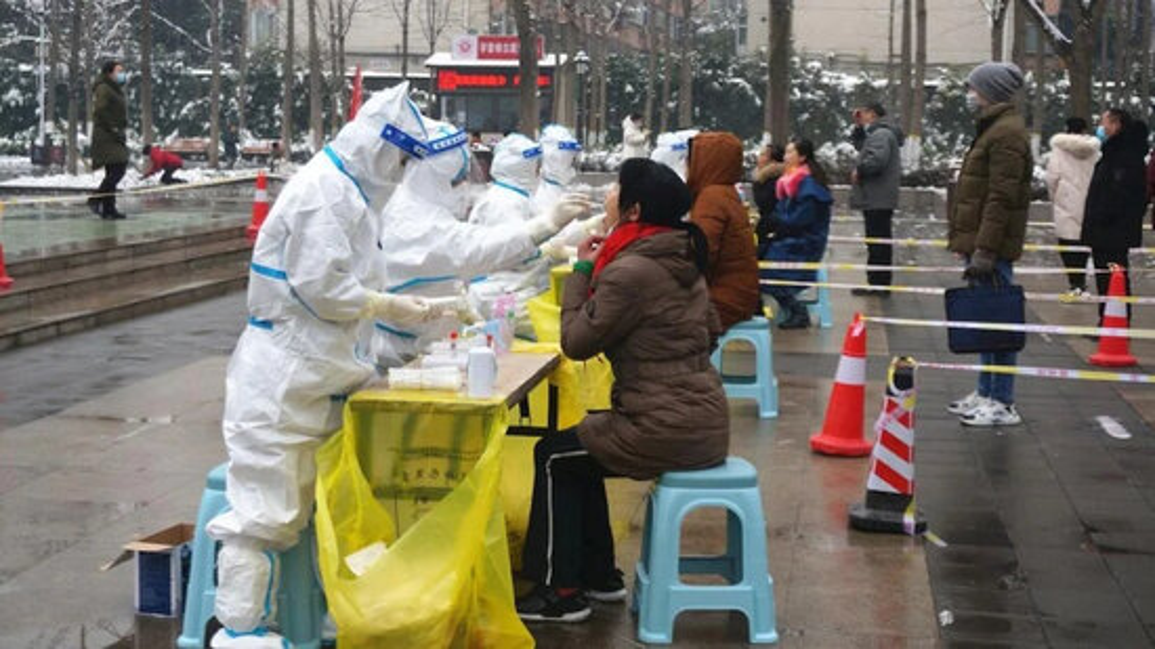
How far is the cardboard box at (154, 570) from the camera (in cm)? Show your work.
Endpoints: (174, 524), (174, 618)
Actual size ≈ 35.2 cm
Size in the image = 618 - 524 = 94 px
Focal length ≈ 1790 px
Depth = focal length · actual size / size in the image = 1790 · 35.2 / 94 = 670.3 cm
